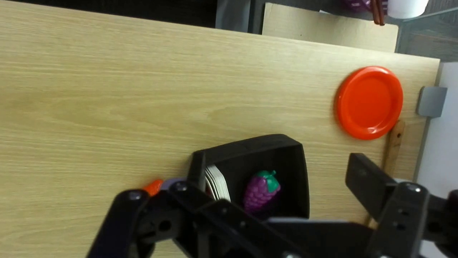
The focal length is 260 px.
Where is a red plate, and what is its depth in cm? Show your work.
Pixel: (369, 94)
Endpoints: (369, 66), (369, 139)
Span in pixels = 139 - 66 = 73 px
Actual span: about 13.3 cm
Distance = focal length * actual span / span in pixels = 260 * 13.3 / 73 = 47.4 cm
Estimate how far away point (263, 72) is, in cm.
43.1
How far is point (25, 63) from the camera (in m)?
0.35
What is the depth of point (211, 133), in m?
0.43
